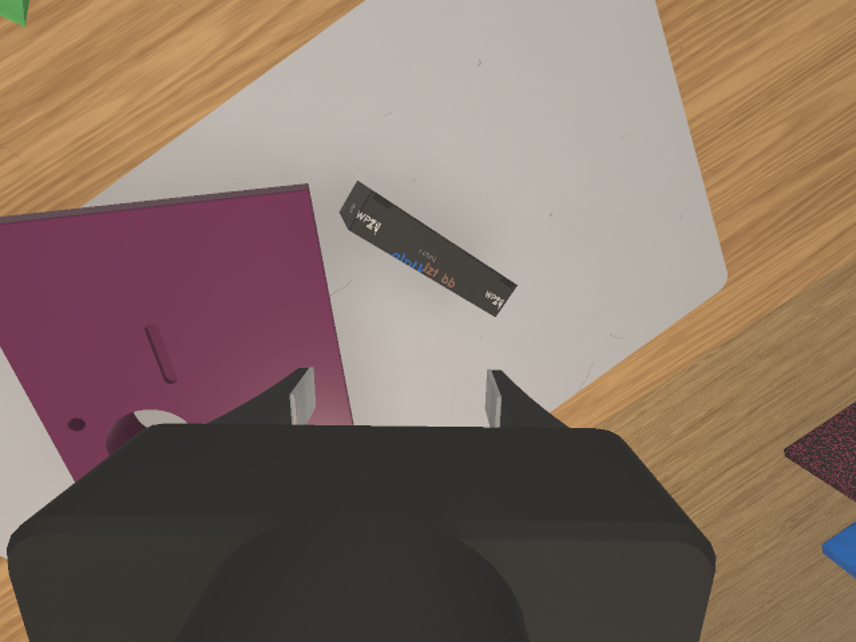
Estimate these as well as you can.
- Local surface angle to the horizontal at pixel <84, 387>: 0 deg
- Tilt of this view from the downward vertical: 27 deg
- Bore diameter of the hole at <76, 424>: 0.3 inches
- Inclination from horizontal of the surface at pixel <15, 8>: 26 deg
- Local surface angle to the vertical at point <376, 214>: 90 deg
